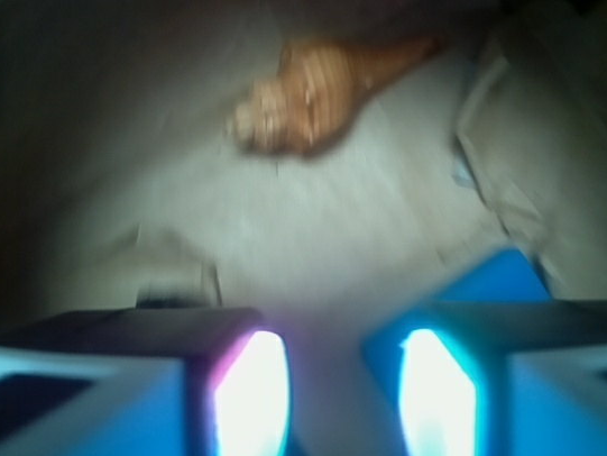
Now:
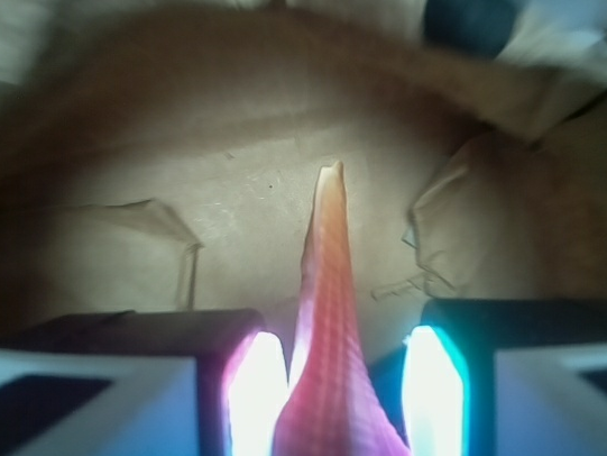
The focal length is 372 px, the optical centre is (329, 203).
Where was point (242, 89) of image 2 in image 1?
[206, 63]
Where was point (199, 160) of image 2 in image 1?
[184, 163]
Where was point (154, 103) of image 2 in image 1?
[109, 113]
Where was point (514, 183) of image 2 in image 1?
[565, 67]
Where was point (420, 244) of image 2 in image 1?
[477, 175]
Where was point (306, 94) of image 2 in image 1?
[282, 45]
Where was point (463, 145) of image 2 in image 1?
[489, 42]
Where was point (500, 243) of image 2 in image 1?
[574, 144]
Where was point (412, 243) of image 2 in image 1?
[467, 177]
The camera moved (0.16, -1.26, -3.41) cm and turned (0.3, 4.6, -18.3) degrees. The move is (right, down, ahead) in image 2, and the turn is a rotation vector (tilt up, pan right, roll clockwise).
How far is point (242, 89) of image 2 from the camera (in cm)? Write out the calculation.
In image 1: (206, 63)
Lens distortion: small
Without the rotation = (206, 63) rotated by (-0.3, -4.6, 18.3) degrees = (225, 25)
Shift in y = 25 - 89 = -64 px
Pixels from centre = 25 - 203 = -178 px
Depth = (focal length * move down - pixels from centre * move ahead) / shift = (372 * (-1.26) - (-178) * (-3.41)) / (-64) = (-468.72 - 606.98) / (-64) = -1075.7 / (-64) = 16.8 cm
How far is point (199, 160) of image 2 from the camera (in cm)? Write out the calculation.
In image 1: (184, 163)
Lens distortion: small
Without the rotation = (184, 163) rotated by (-0.3, -4.6, 18.3) degrees = (170, 114)
Shift in y = 114 - 160 = -46 px
Pixels from centre = 114 - 203 = -89 px
Depth = (focal length * move down - pixels from centre * move ahead) / shift = (372 * (-1.26) - (-89) * (-3.41)) / (-46) = (-468.72 - 303.49) / (-46) = -772.21 / (-46) = 16.8 cm
